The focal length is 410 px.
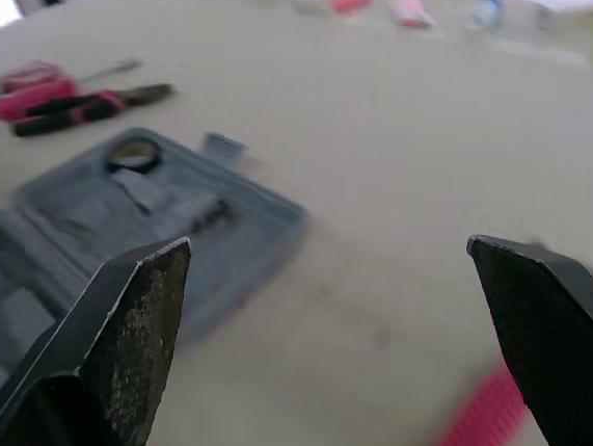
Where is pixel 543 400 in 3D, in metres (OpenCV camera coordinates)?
(0.044, 0.032, 0.072)

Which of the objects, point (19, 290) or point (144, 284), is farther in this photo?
point (19, 290)

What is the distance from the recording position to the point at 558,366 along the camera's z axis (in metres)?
0.068

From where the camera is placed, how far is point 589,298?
0.213ft

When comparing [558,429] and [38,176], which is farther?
[38,176]

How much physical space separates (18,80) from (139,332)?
51.2 cm

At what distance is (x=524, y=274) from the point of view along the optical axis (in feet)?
0.257

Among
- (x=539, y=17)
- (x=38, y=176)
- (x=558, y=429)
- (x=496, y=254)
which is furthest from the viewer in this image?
(x=539, y=17)

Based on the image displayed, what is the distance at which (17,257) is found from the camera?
0.254m

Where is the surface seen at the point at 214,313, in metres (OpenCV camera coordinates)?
(-0.044, 0.048, 0.216)

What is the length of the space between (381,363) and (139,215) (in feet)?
0.610

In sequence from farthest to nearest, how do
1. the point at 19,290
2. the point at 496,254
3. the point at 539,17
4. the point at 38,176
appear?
the point at 539,17 > the point at 38,176 > the point at 19,290 > the point at 496,254

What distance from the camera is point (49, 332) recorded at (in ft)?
0.195

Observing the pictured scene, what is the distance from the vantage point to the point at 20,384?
54 mm

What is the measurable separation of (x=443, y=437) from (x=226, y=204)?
0.611 feet

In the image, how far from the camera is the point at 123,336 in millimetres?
63

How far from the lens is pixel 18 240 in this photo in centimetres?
25.9

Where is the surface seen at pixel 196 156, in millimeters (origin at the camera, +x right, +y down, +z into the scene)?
(-78, -52, 318)

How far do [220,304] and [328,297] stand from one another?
0.060 m

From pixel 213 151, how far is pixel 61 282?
0.145m

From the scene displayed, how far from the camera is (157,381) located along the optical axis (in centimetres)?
7.4

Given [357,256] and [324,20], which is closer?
[357,256]

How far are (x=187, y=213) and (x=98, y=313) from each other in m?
0.221
